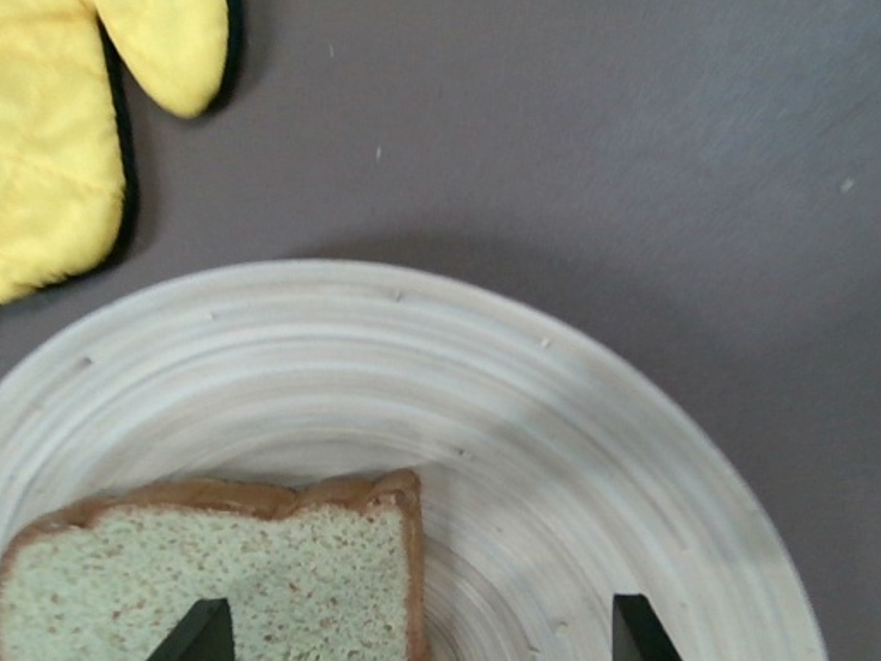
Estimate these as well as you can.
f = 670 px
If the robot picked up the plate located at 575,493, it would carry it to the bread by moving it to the left in the frame.
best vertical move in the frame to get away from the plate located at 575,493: down
